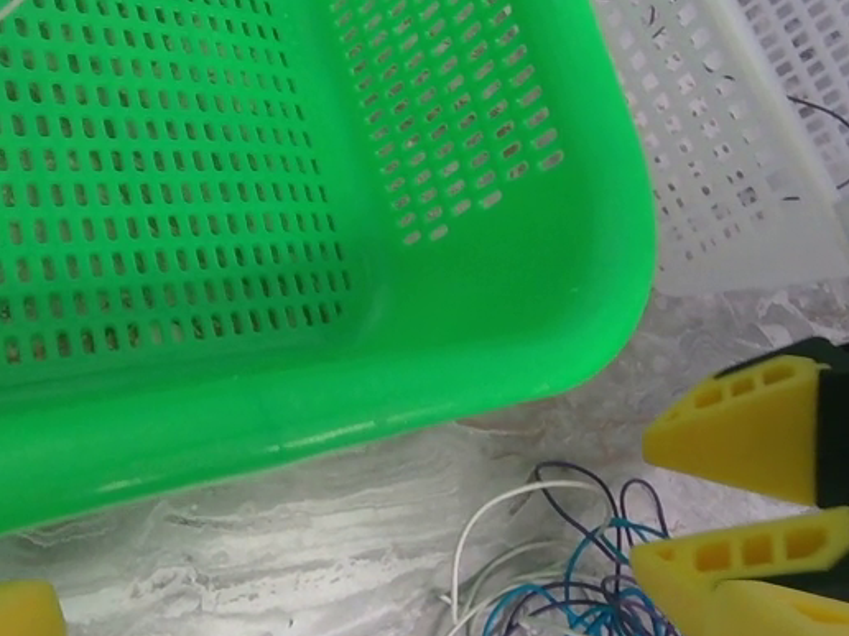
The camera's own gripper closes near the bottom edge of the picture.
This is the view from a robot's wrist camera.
gripper-frame offset to the green basket at pixel x=176, y=234? (in centimeters) A rough figure will do. Answer in JSON. Use signs: + is right and up and forward.
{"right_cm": -7, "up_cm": 2, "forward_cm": 14}

I need to line up with the white basket at pixel x=714, y=55. How far sideways? (in centimeters) A rough figure will do. Answer in JSON. Positive means right.
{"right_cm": 12}

Need depth of the white basket at pixel x=714, y=55 from the camera. (in centimeters) A rough figure will do. Answer in JSON.
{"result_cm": 24}

